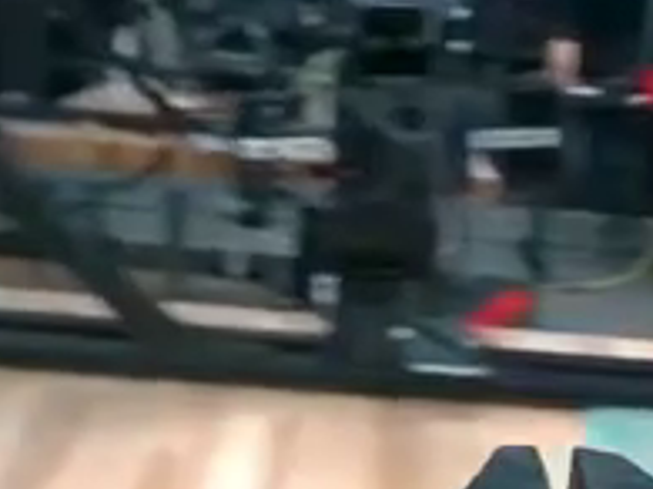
Q1. How far into the scene is pixel column 524, row 353, counting from the camera?
(a) 1524mm (b) 831mm
A1. b

Q2. Is it pixel column 145, row 122 or pixel column 416, row 45 that's farther from the camera?
(a) pixel column 145, row 122 (b) pixel column 416, row 45
A2. a

Q3. Pixel column 48, row 443 and pixel column 607, row 175: how much farther off is the second one?
(a) 3541mm (b) 1726mm
A3. a

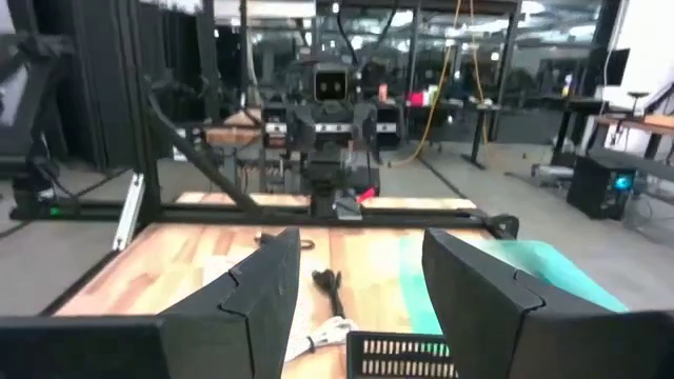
Q4. How far into the scene is pixel column 499, row 188, counting from the camera?
(a) 1995mm (b) 3385mm
A4. b

Q5. Is it pixel column 97, row 290 or pixel column 389, row 171 that's farther from the camera?
(a) pixel column 97, row 290 (b) pixel column 389, row 171
A5. b

Q6. Pixel column 92, row 240 and pixel column 456, row 20: how much farther off is the second one?
(a) 1914mm (b) 3034mm
A6. a

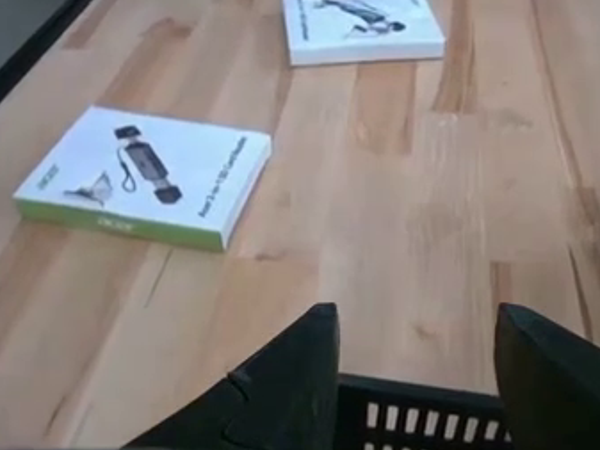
Q7. How far into the scene is pixel column 483, row 139, counting from the camera?
(a) 2257mm (b) 669mm (c) 1229mm (d) 365mm
A7. d

Q8. Is it pixel column 210, row 255 or pixel column 317, row 104 that's farther from the camera?
(a) pixel column 210, row 255 (b) pixel column 317, row 104
A8. b

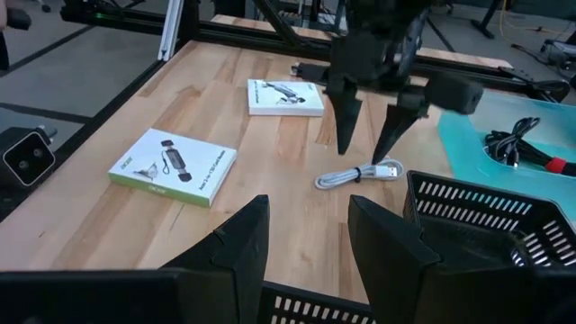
Q9. How far into the scene is pixel column 465, row 162, counting from the camera?
(a) 367mm (b) 691mm (c) 1300mm
A9. a

Q10. Is it pixel column 408, row 88 or pixel column 351, row 98 that's farther from the camera?
(a) pixel column 408, row 88 (b) pixel column 351, row 98
A10. b

